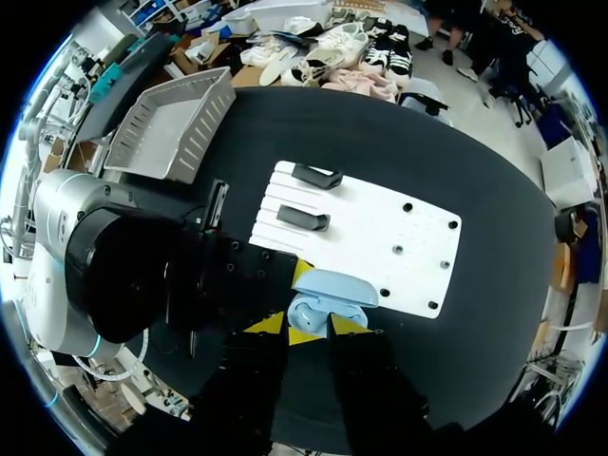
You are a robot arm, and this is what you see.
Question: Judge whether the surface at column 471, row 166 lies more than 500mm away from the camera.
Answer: no

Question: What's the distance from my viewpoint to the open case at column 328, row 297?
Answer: 112mm

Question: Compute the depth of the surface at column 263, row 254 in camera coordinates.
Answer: 121mm

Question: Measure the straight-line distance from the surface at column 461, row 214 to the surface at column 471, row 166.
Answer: 102mm

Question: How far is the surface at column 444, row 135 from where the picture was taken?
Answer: 264mm

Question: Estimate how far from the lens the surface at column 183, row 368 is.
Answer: 285mm

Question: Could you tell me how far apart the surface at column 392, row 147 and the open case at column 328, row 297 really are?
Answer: 270mm

